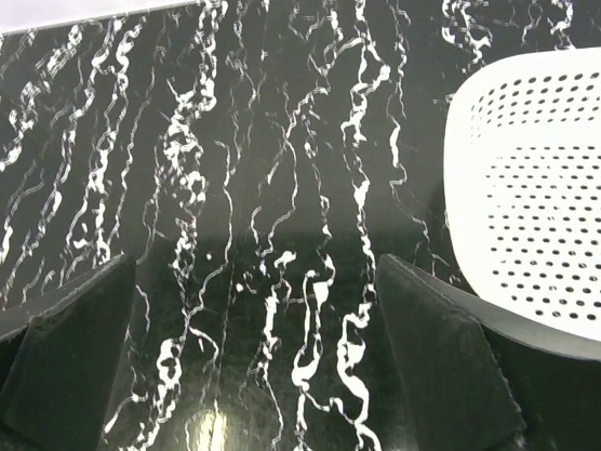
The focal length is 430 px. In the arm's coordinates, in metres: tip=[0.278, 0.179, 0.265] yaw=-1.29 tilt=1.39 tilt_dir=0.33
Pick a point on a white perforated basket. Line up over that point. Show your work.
White perforated basket: pixel (536, 216)
Going straight down, the gripper lands at: (337, 373)
Gap right in the picture: about 0.190 m
Gap up in the picture: about 0.122 m
Picture right, in the arm's axes = (cos(yaw), sin(yaw)) = (cos(-1.29), sin(-1.29)) = (0.277, -0.961)
Picture up, in the arm's axes = (-sin(yaw), cos(yaw)) = (0.961, 0.277)
Move = gap right * picture right + gap up * picture up = 0.190 * (0.277, -0.961) + 0.122 * (0.961, 0.277) = (0.170, -0.149) m
New position = tip + move = (0.278, 0.179) + (0.170, -0.149) = (0.448, 0.030) m
Length of the move = sqrt(0.170^2 + (-0.149)^2) = 0.226 m
Already lined up (within 0.02 m)? 0.226 >= 0.02, so no
